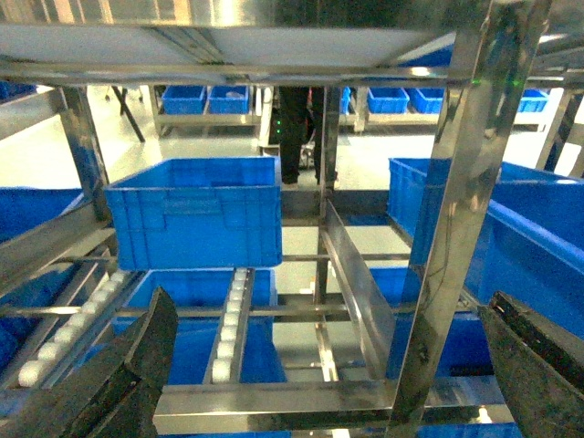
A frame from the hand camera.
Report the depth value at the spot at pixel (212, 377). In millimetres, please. 466
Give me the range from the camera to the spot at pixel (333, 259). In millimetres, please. 851
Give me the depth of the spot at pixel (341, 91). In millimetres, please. 935
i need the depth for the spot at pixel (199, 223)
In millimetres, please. 678
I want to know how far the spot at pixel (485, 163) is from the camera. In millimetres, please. 264
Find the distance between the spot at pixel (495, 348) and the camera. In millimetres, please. 95
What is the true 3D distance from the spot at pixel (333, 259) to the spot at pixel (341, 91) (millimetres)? 428
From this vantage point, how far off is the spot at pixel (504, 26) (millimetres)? 221
